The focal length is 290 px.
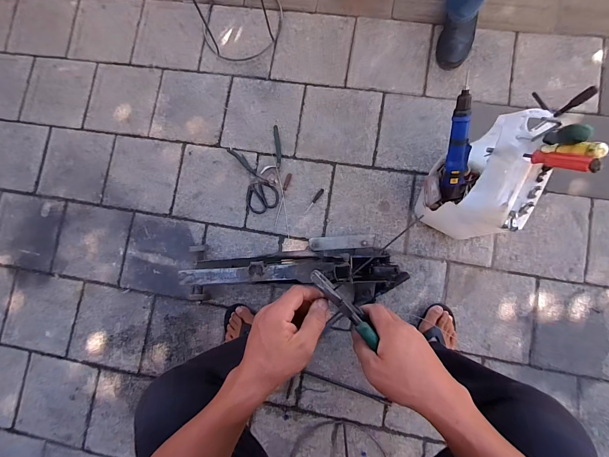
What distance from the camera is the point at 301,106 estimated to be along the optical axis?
0.950 m

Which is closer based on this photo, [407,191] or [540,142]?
[540,142]

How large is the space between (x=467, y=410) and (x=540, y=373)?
689 millimetres

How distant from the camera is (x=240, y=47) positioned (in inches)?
38.86

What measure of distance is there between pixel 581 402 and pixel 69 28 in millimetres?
1982

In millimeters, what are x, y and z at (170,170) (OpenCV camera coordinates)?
(-438, -186, 957)

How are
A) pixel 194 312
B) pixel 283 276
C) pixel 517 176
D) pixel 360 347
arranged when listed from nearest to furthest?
pixel 360 347, pixel 517 176, pixel 283 276, pixel 194 312

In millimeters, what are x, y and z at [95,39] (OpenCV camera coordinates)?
(-734, -663, 1037)

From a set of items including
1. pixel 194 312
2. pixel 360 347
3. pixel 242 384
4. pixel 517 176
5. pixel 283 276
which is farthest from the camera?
pixel 194 312

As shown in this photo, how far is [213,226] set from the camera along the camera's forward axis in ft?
3.060

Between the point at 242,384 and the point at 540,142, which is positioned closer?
the point at 242,384

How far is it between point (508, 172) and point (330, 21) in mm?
777

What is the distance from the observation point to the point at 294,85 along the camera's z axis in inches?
37.75

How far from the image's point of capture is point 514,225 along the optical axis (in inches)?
23.48

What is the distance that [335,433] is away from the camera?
830 mm

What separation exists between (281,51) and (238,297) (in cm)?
81.0

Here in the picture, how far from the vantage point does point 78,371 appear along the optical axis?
88.1cm

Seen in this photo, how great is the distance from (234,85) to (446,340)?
1.004 metres

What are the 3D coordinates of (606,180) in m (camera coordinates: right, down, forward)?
(0.851, -0.134, 0.834)

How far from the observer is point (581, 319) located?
2.661 feet

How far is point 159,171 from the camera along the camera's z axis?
3.144 feet

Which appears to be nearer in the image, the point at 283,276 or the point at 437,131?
the point at 283,276

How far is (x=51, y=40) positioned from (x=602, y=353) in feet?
6.498
